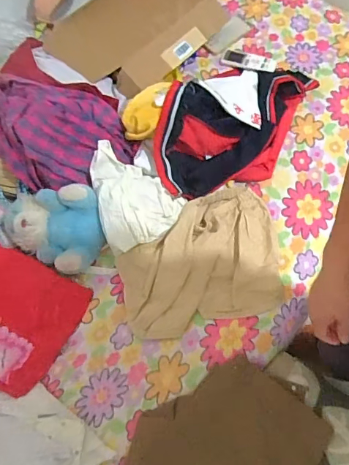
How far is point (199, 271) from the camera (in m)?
0.910
